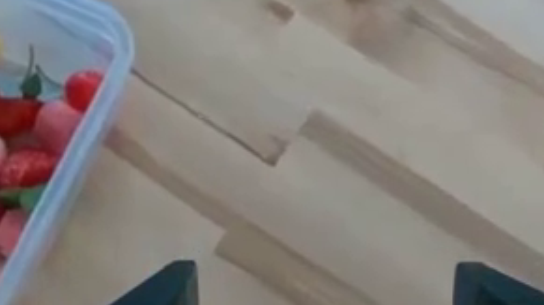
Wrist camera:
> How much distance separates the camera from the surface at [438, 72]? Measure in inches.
14.2 inches
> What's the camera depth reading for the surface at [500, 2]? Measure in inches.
14.8 inches
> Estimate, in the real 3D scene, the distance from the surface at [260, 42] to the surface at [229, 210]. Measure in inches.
4.1 inches
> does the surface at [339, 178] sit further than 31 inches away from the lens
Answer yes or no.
no
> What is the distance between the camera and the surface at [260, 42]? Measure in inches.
14.4 inches
